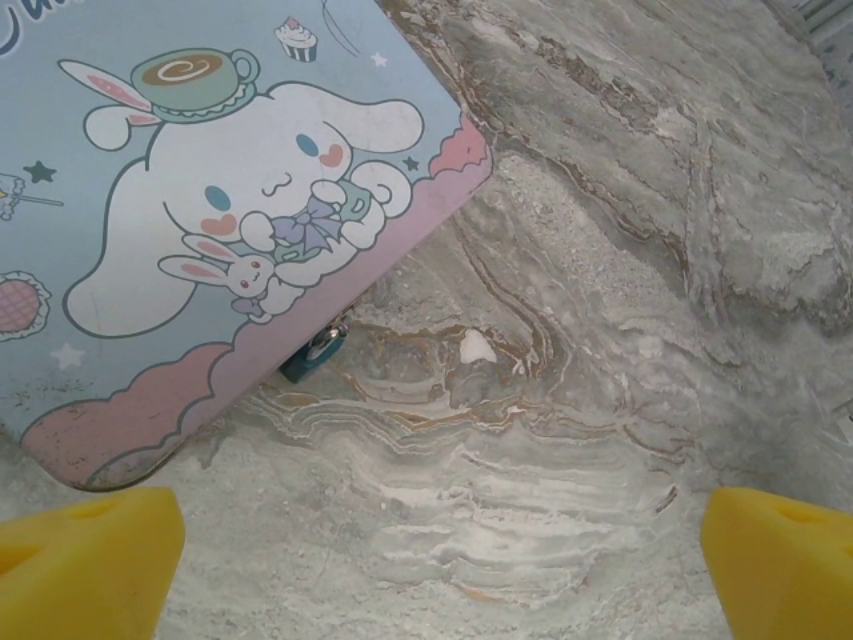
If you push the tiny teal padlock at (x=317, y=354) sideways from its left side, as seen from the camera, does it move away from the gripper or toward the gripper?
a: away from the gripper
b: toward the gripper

b

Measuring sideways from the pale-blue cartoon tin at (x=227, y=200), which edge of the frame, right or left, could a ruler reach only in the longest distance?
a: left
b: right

b

